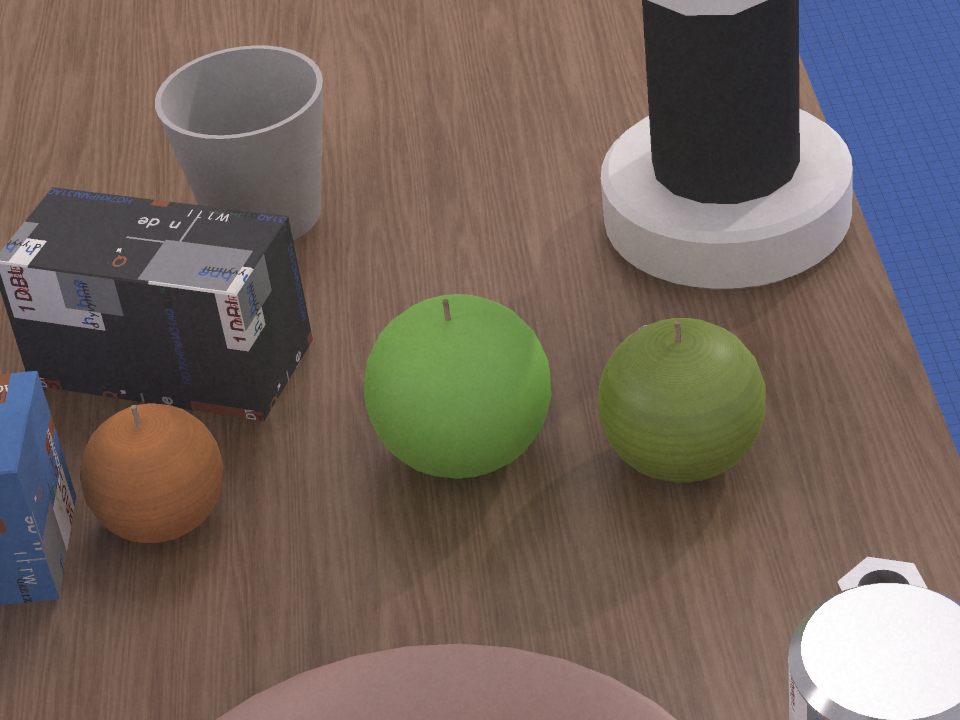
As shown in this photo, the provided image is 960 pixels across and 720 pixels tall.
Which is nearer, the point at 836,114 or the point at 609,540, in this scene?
the point at 609,540

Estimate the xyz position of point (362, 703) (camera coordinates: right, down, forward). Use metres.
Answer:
(-0.046, 0.134, 0.822)

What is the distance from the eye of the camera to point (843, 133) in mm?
2650

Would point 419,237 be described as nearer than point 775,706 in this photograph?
No

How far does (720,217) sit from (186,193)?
0.298 meters

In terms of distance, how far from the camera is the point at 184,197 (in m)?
1.122

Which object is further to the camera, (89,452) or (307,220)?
(307,220)

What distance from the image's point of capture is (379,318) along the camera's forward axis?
1.026 metres

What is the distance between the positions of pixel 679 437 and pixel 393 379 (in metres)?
0.123

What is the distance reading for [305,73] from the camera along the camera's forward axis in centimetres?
107.1

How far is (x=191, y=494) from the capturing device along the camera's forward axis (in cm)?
89.2

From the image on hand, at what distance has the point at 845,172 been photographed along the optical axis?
1.021 m

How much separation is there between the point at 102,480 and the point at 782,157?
0.356m

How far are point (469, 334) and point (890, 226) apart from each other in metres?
1.682

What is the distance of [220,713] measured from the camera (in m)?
0.842

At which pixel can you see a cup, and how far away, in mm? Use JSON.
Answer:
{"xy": [244, 105], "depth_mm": 1098}

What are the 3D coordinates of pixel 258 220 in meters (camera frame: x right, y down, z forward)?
(-0.102, -0.064, 0.968)

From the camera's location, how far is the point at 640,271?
3.388 ft
